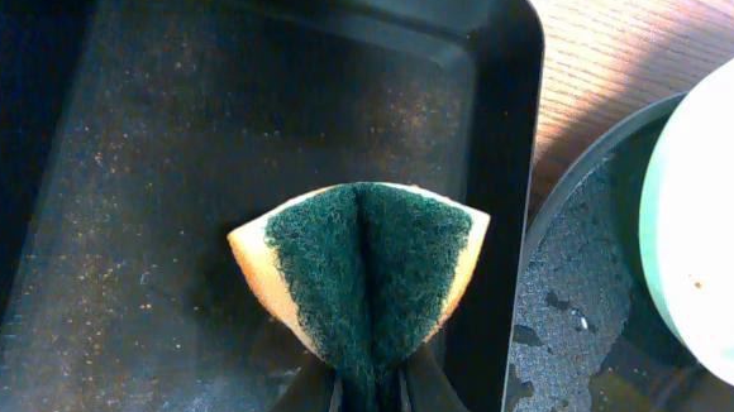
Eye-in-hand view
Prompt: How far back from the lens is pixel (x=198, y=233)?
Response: about 166 mm

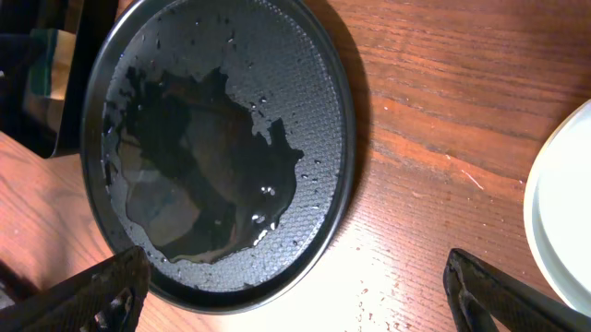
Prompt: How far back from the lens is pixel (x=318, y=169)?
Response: about 273 mm

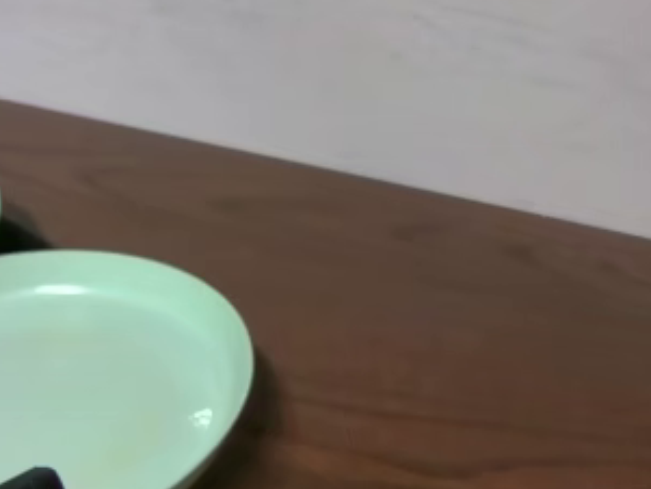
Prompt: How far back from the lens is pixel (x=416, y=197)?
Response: about 588 mm

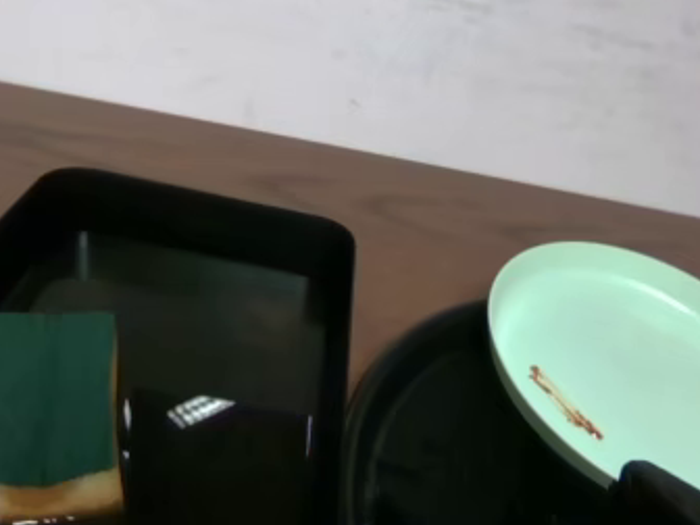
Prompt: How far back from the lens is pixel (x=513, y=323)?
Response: about 390 mm

